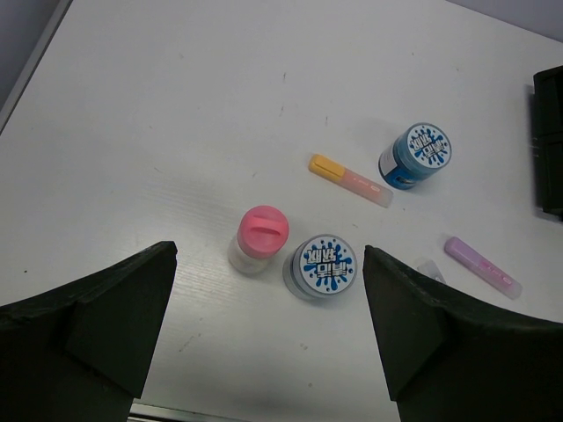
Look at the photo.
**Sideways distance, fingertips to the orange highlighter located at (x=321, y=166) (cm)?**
right by 5.5 cm

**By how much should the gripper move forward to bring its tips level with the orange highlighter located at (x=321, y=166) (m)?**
about 0.244 m

